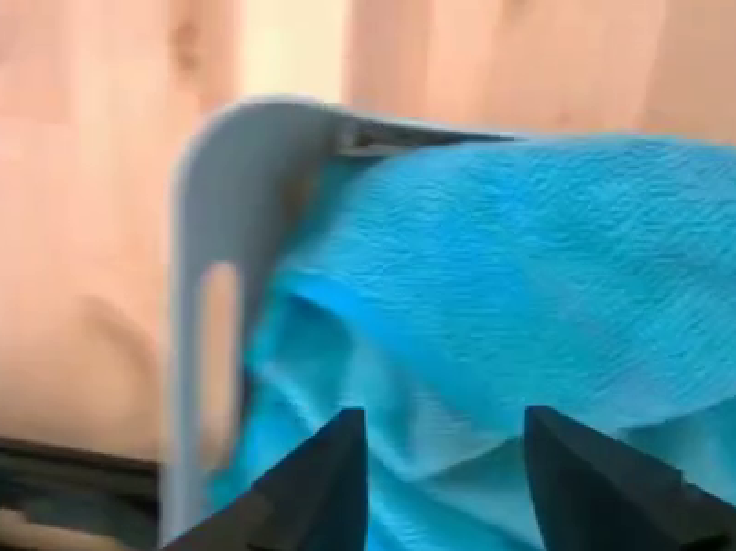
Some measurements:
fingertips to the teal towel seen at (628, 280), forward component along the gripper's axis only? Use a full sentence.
The forward offset of the teal towel from the gripper's fingertips along the gripper's pointing direction is 3.7 cm.
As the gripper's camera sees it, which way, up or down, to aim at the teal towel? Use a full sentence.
To be aimed dead at the teal towel, I should move in my camera view up.
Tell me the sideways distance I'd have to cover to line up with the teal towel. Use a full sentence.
Relative to the jaws, the side-to-side position of the teal towel is 4.6 cm right.
